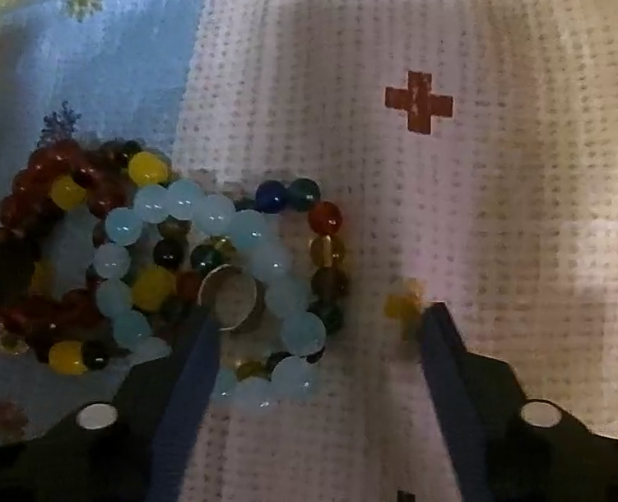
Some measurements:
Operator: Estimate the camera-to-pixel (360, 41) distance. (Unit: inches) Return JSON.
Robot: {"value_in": 5.9}
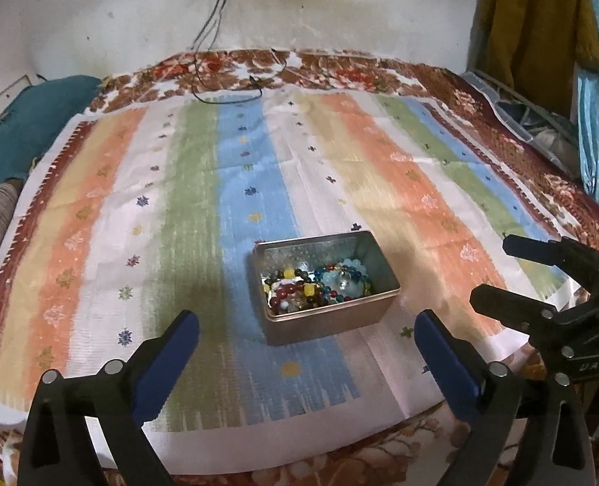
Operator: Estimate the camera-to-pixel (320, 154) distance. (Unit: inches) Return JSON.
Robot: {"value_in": 20.2}
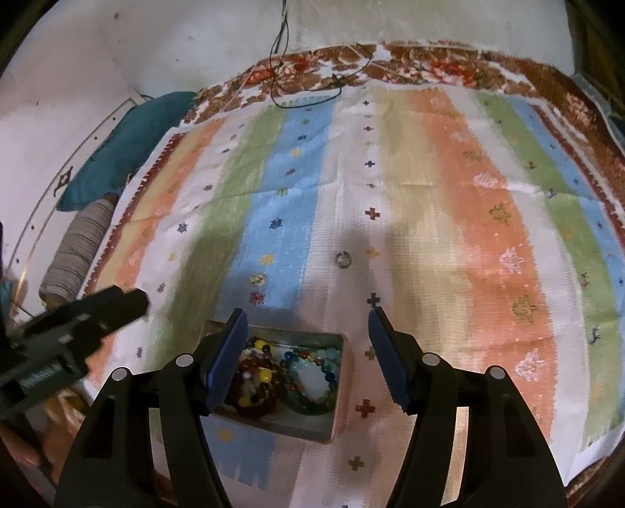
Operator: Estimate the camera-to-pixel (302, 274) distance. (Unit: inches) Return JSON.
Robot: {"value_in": 11.4}
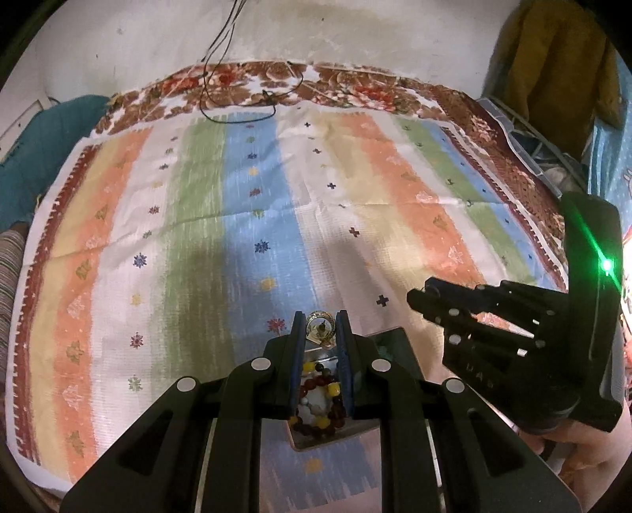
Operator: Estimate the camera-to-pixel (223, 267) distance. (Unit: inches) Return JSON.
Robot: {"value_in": 12.2}
